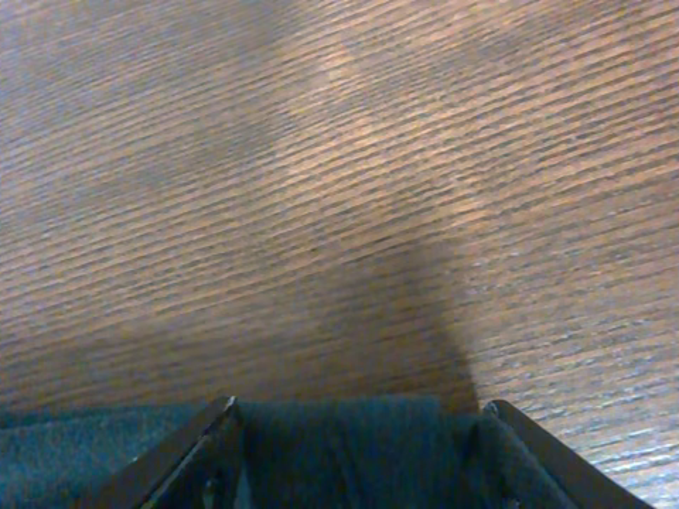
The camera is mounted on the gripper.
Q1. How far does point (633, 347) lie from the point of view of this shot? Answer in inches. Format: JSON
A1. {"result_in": 4}

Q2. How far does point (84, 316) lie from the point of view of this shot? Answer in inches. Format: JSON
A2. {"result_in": 5}

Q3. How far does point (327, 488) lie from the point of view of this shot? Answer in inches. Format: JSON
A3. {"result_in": 4}

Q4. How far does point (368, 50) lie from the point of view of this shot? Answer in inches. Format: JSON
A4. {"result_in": 5}

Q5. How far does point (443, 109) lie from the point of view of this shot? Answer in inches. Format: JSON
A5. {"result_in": 5}

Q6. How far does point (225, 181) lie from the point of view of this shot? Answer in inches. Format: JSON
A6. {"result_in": 5}

